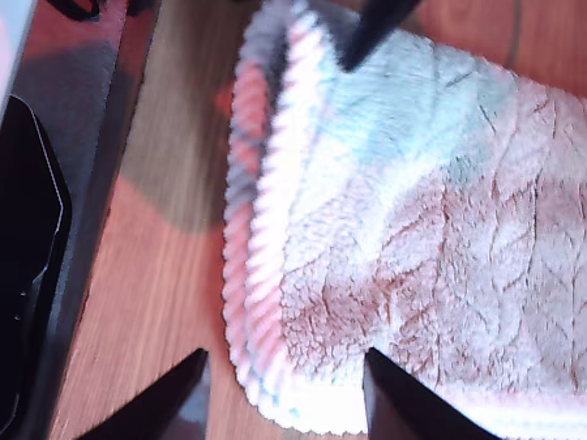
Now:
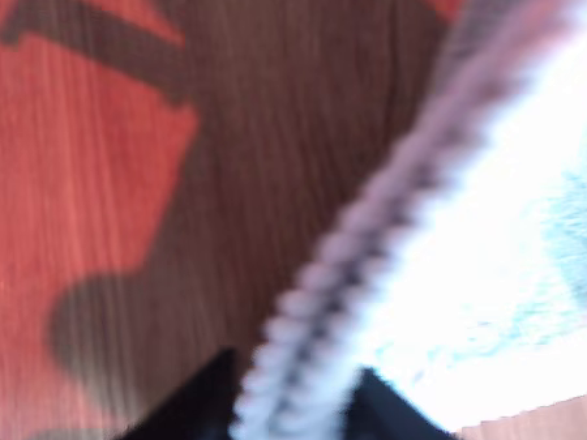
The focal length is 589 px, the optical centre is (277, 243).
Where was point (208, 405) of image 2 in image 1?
on the gripper
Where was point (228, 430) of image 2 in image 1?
on the gripper
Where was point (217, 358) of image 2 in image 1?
on the gripper
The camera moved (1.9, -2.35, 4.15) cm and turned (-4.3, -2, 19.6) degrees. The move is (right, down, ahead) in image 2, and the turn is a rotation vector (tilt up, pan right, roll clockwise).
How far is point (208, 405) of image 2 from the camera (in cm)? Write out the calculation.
In image 1: it moves with the camera, so can't triangulate
Estimated depth ≈ 10.2 cm
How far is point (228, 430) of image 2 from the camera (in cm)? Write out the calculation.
In image 1: it moves with the camera, so can't triangulate
Estimated depth ≈ 11.2 cm
